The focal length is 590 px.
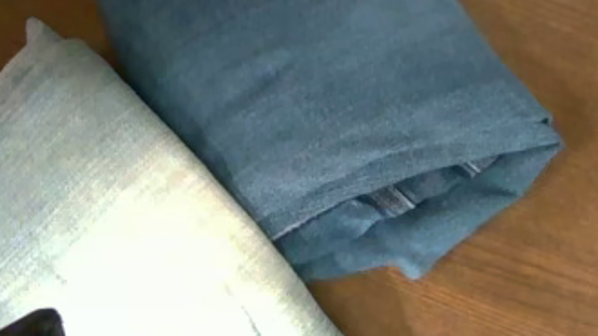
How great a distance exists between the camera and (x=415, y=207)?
318 mm

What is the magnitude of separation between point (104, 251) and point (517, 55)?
0.263m

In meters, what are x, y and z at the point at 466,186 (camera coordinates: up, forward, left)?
(-0.010, 0.320, -0.093)

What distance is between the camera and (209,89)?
0.316m

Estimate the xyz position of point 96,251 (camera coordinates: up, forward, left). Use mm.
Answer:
(-39, 290, 94)

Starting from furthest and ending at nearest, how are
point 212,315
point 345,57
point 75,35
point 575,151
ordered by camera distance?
point 75,35 → point 575,151 → point 345,57 → point 212,315

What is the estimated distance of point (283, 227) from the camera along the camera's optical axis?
30.1 cm

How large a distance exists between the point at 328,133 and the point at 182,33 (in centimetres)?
10.1

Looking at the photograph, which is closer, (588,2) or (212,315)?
(212,315)

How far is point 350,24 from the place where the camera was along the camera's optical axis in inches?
12.39

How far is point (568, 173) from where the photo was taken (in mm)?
335

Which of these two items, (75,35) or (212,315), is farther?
(75,35)

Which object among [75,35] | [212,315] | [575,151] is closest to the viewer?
[212,315]

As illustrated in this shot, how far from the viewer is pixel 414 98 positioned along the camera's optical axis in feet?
0.975

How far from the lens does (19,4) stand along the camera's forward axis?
15.82 inches

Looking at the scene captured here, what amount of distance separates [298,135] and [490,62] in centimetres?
11.4

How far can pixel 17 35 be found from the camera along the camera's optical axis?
0.395 meters

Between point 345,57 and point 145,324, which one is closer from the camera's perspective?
point 145,324

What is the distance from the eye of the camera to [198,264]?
28.3cm

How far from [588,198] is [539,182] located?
30 millimetres

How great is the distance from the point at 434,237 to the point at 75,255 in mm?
178

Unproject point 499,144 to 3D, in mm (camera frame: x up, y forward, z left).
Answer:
(12, 299, -105)

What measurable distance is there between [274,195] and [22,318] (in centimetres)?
20.6
